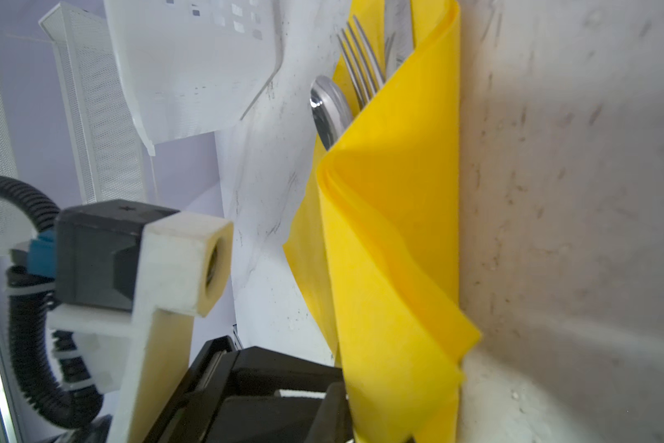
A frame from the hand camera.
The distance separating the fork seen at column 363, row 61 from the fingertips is 131 millimeters.
